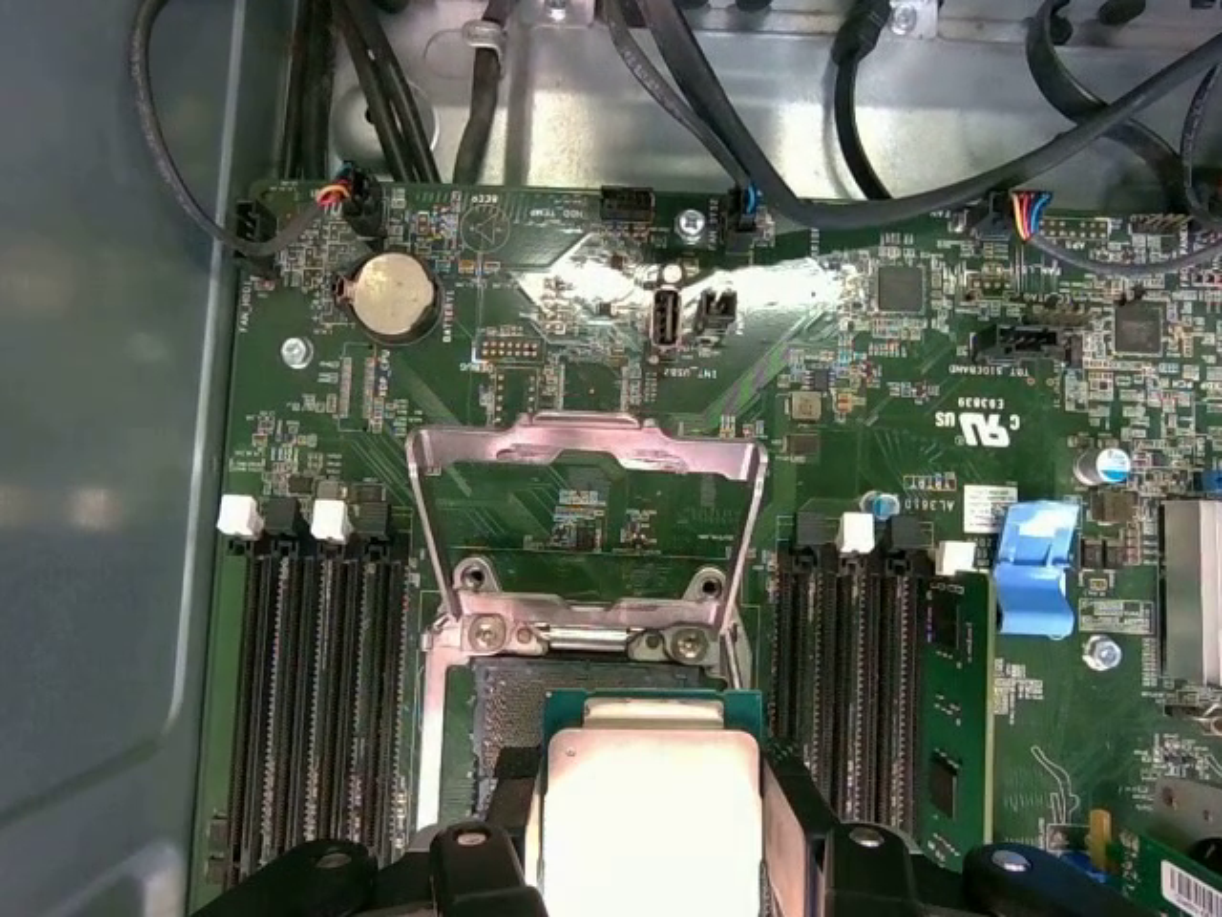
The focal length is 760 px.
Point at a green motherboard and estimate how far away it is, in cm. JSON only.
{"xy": [842, 352], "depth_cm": 18.3}
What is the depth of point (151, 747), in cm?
16.2
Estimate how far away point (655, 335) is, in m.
0.174
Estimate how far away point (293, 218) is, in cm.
18.6
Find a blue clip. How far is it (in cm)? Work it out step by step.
Location: (1037, 533)
Opposite edges: (1032, 634), (1038, 500)
Size in pixels = sqrt((1038 - 1032)^2 + (634 - 500)^2) = 134 px
True size: about 3.1 cm
Depth = focal length * true size / size in pixels = 760 * 3.1 / 134 = 17.6 cm
